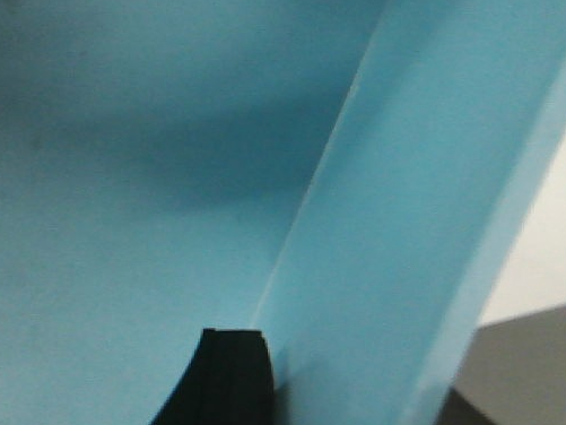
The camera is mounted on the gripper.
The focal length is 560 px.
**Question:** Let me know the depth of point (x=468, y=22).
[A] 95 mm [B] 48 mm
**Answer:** A

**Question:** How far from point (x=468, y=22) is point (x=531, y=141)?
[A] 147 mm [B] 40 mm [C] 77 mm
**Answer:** B

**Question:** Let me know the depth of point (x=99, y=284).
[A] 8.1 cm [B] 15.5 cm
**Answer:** B

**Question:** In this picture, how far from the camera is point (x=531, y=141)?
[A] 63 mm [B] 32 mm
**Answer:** A

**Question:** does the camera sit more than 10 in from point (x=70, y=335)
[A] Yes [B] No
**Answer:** B

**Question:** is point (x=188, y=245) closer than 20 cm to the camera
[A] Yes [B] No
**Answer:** A

